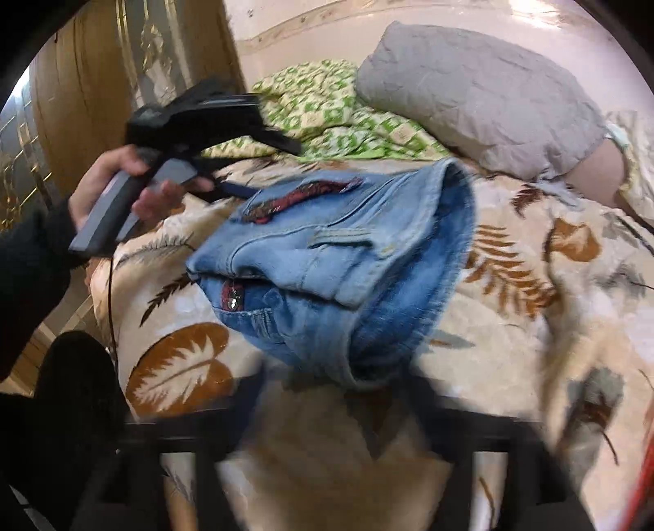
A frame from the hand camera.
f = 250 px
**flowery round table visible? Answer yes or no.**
No.

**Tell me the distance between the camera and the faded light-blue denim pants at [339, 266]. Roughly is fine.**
12 cm.

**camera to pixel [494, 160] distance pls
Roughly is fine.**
32 cm.

